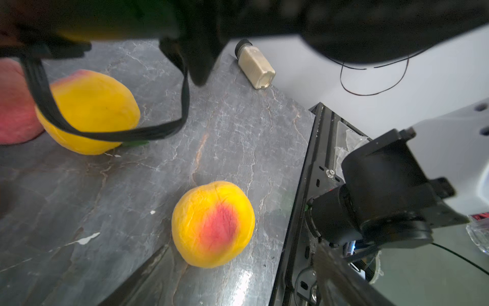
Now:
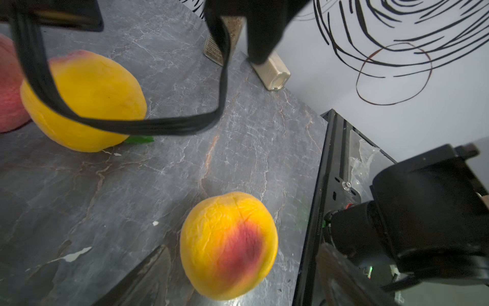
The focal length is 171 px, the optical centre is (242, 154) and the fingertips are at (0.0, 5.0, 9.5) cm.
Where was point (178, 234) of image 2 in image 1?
[171, 219]
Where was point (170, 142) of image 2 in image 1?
[164, 143]
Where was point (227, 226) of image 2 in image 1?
[207, 207]
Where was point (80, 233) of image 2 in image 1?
[90, 222]
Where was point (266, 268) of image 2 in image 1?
[242, 241]
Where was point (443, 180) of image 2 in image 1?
[392, 160]
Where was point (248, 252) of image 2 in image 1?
[225, 227]
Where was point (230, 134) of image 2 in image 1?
[218, 132]
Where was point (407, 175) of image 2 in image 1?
[364, 158]
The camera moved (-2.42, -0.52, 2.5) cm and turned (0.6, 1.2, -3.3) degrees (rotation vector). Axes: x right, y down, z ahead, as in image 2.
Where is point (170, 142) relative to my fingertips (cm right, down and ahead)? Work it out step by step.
In image 1: (164, 143)
Lens distortion: small
Corrected for the turn = (164, 143) rotated by (-0.6, -1.2, 3.3) degrees = (160, 140)
Shift in x = 160 - 170 = -10 px
Pixels from centre = 160 - 242 = -82 px
Depth = (focal length · move right - pixels from centre · move ahead) / shift = (171 · (-2.42) - (-82) · 2.5) / (-10) = (-413.82 - (-205)) / (-10) = -208.82 / (-10) = 20.9 cm
Right of the camera = (x - centre x) · depth / focal length = (170 - 242) · 20.9 / 171 = -8.8 cm
Down from the camera = (y - centre y) · depth / focal length = (142 - 154) · 20.9 / 171 = -1.5 cm
Offset = (right, down, depth) - fingertips = (-8.8, -1.5, 20.9) - (0.0, 5.0, 9.5) = (-8.8, -6.5, 11.4) cm
Between the fingers? no
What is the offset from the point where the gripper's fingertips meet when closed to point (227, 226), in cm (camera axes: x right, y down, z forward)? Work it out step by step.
In image 1: (207, 207)
Lens distortion: small
Corrected for the turn = (207, 207) rotated by (-0.6, -1.2, 3.3) degrees = (200, 207)
Shift in x = 200 - 227 = -27 px
Pixels from centre = 200 - 242 = -42 px
Depth = (focal length · move right - pixels from centre · move ahead) / shift = (171 · (-2.42) - (-42) · 2.5) / (-27) = (-413.82 - (-105)) / (-27) = -308.82 / (-27) = 11.4 cm
Right of the camera ≈ -1.0 cm
Down from the camera ≈ 4.5 cm
Offset = (right, down, depth) - fingertips = (-1.0, 4.5, 11.4) - (0.0, 5.0, 9.5) = (-1.0, -0.5, 1.9) cm
Between the fingers? no
